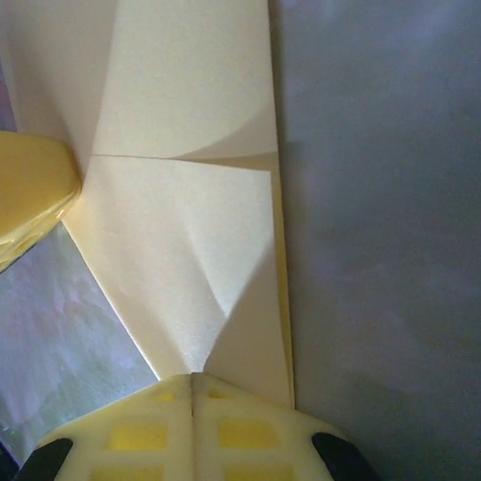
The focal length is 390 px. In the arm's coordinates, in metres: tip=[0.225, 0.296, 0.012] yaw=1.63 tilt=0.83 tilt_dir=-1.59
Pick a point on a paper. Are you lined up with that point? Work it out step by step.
Paper: at (156, 89)
Where the gripper would land if lowered straight down: (200, 388)
Error right in the picture ≈ -0.009 m
Error up in the picture ≈ 0.068 m
Picture right, in the arm's axes = (cos(yaw), sin(yaw)) = (cos(1.63), sin(1.63)) = (-0.059, 0.998)
Picture up, in the arm's axes = (-sin(yaw), cos(yaw)) = (-0.998, -0.059)
Move = error right × picture right + error up × picture up = -0.009 × (-0.059, 0.998) + 0.068 × (-0.998, -0.059) = (-0.067, -0.013) m
Target = tip + move = (0.225, 0.296) + (-0.067, -0.013) = (0.158, 0.283) m
Distance to move = √((-0.067)² + (-0.013)²) = 0.068 m
Lined up (within 0.02 m)? 0.068 ≥ 0.02, so no
